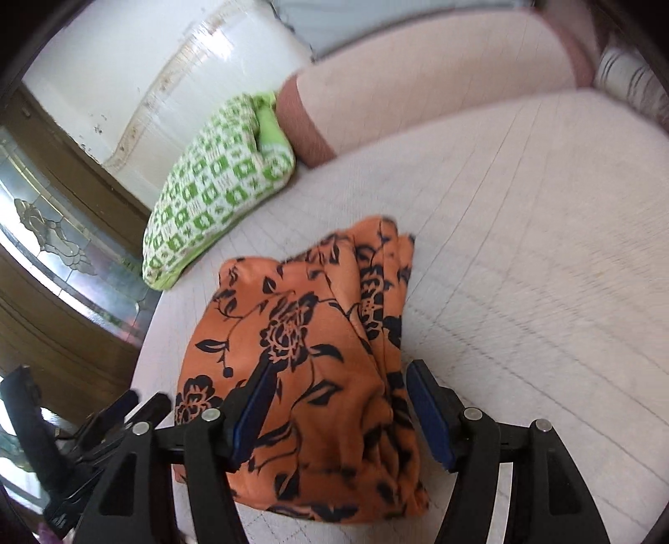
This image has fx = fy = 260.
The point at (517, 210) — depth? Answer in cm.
20.0 cm
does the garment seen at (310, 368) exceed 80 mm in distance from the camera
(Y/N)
Y
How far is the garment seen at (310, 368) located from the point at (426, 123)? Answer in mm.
485 mm
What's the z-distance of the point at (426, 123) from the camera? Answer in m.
0.396 m
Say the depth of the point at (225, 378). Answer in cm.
20.7 cm
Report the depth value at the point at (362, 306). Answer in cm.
17.4 cm
